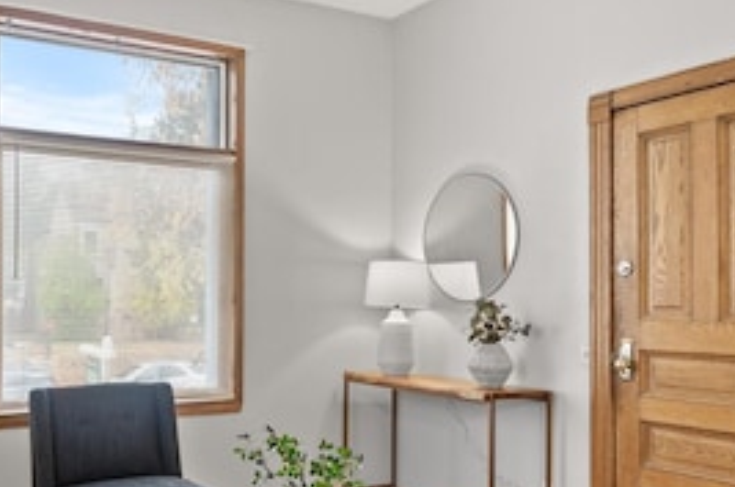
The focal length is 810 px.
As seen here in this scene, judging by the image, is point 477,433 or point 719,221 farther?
point 477,433

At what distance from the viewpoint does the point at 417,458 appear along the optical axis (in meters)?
4.61

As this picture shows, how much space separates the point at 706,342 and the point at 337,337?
78.5 inches

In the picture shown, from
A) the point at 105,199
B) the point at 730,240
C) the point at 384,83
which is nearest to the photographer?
the point at 730,240

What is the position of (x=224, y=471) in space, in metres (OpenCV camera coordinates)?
(-0.76, 1.21, 4.13)

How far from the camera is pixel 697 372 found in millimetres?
3315

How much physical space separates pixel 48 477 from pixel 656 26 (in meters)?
3.02

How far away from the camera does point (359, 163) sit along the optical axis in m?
4.82

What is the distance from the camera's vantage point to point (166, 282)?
410cm

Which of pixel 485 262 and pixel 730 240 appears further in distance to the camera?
pixel 485 262

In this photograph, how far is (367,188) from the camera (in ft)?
15.9

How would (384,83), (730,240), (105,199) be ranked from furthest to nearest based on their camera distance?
1. (384,83)
2. (105,199)
3. (730,240)

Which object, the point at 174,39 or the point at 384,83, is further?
the point at 384,83

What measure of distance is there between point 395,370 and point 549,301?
0.94 metres

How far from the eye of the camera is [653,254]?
3508 mm

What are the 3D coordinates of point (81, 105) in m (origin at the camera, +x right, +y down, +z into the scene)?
(-1.41, -0.67, 3.89)

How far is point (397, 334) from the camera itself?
4.45 m

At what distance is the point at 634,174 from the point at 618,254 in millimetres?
334

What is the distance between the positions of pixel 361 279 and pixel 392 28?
1.50 metres

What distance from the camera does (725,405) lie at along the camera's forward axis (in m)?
3.22

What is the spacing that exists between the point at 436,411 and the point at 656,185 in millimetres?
1695

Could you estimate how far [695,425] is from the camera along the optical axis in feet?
10.8

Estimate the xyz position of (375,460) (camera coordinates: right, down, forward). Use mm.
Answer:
(30, 1285, 4736)
